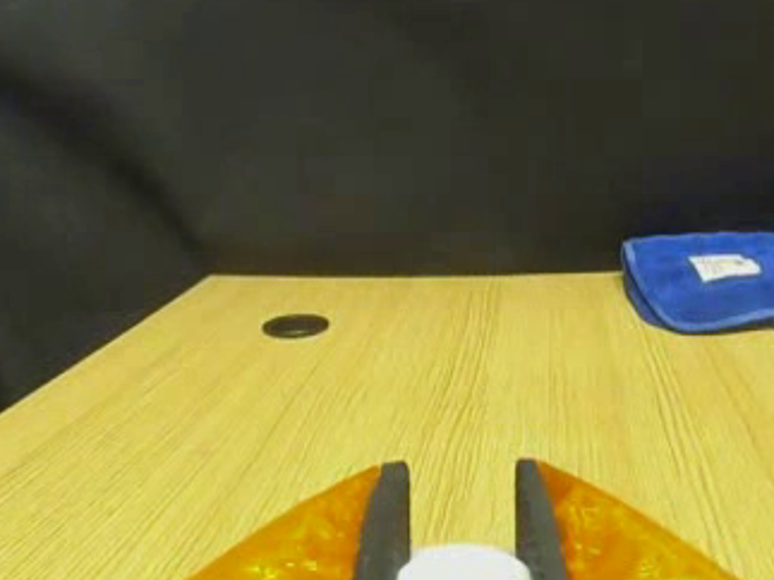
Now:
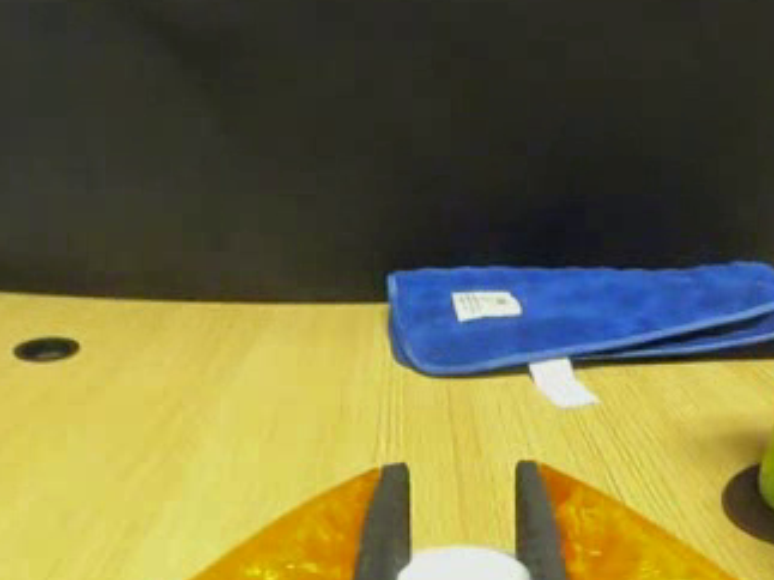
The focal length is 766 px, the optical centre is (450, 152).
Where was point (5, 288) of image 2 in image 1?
[232, 271]
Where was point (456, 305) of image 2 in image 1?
[696, 267]
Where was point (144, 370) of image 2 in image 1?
[400, 340]
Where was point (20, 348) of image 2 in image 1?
[267, 326]
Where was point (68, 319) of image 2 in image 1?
[308, 297]
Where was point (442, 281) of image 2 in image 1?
[675, 247]
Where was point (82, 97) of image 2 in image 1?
[320, 79]
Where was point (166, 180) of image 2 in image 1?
[408, 158]
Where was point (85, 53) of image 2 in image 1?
[321, 37]
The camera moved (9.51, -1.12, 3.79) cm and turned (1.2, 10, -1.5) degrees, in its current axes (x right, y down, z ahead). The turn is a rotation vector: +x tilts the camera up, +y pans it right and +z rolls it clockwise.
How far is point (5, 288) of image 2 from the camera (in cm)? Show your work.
Same point in image 1: (232, 271)
Lens distortion: too large to triangulate
Estimated depth ≈ 69.8 cm
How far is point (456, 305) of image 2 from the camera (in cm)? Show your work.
Same point in image 1: (696, 267)
Lens distortion: too large to triangulate
Estimated depth ≈ 63.1 cm
